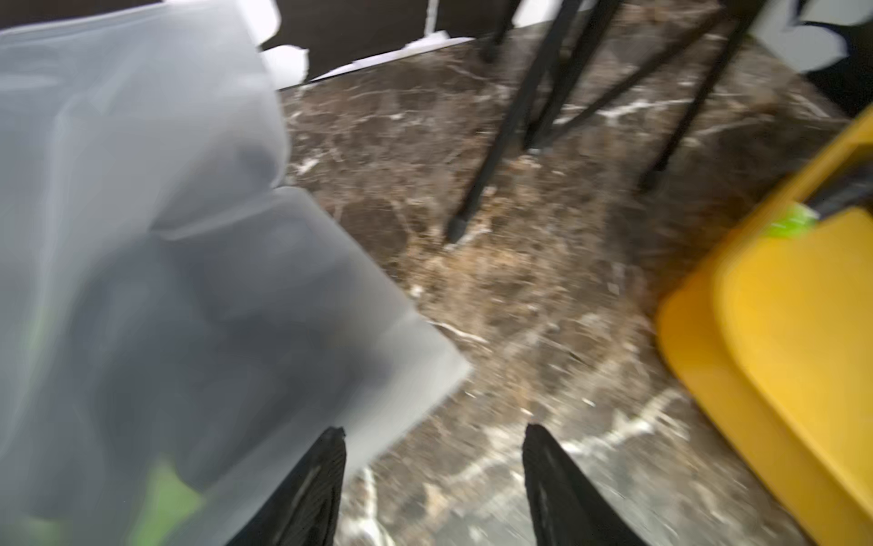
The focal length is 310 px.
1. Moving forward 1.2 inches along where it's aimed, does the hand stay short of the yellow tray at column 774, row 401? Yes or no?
yes
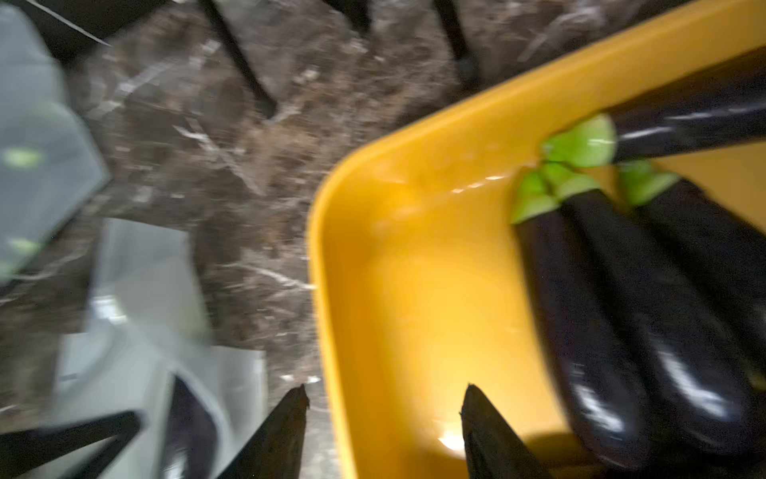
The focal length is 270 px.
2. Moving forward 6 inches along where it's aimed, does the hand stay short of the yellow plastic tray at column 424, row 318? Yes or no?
no
